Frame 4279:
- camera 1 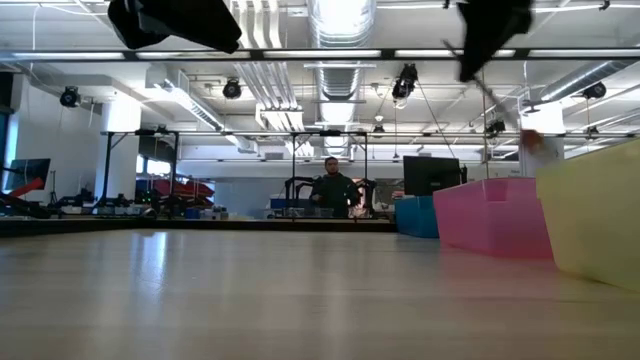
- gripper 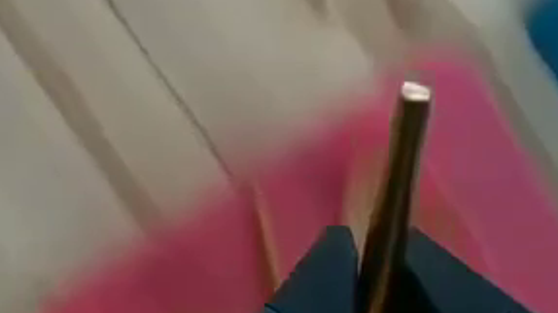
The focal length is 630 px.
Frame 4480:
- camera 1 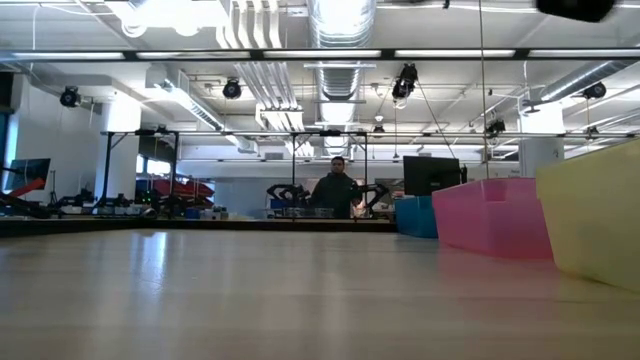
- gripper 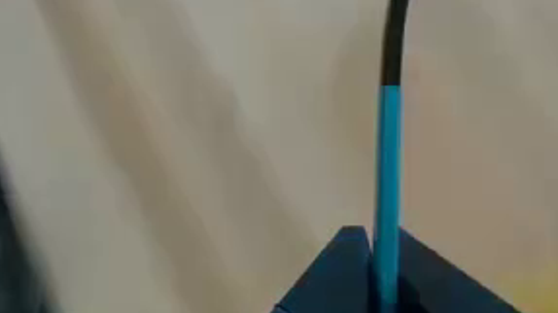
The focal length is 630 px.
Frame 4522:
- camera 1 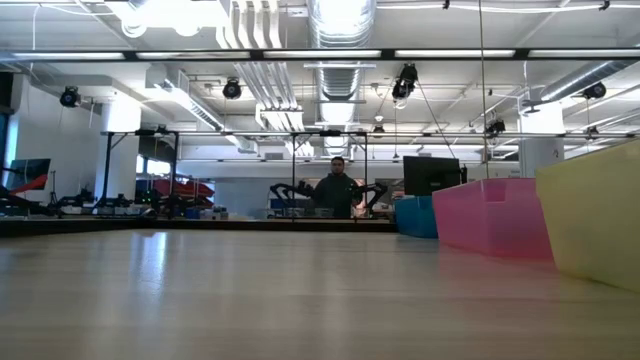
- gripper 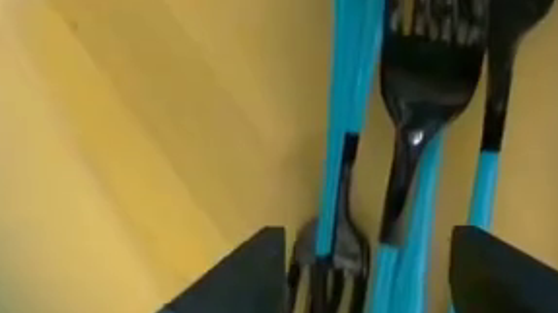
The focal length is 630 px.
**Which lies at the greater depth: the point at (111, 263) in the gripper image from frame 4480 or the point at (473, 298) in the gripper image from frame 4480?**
point at (111, 263) in the gripper image from frame 4480

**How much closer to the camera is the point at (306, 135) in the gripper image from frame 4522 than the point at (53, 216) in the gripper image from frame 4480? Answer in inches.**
7.3

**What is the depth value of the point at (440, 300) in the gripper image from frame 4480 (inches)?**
3.0

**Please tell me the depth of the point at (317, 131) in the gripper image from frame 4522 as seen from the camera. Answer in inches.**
6.8

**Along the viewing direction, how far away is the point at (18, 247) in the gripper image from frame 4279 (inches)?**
10.7

